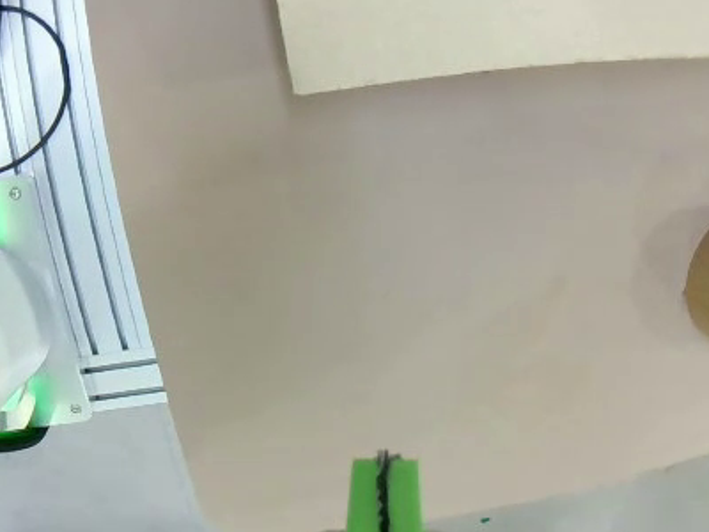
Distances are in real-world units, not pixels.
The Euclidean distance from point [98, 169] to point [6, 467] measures 1255 mm.
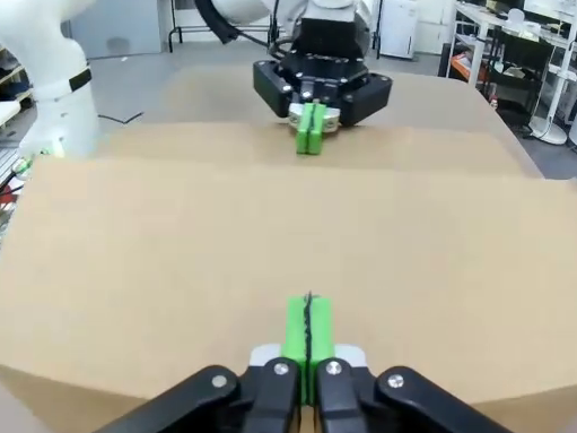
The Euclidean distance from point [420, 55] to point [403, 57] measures 273 mm.
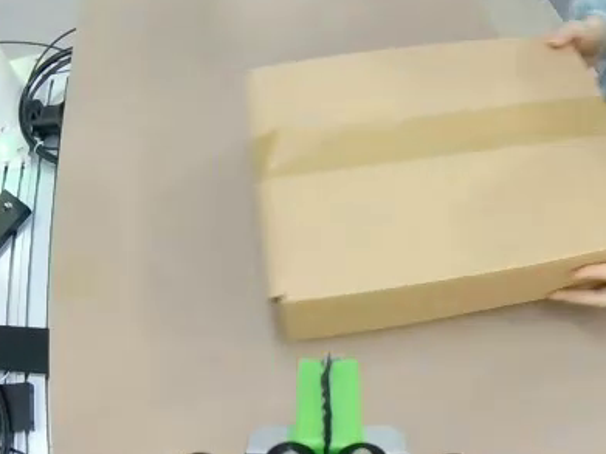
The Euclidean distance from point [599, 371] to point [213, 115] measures 509 mm.
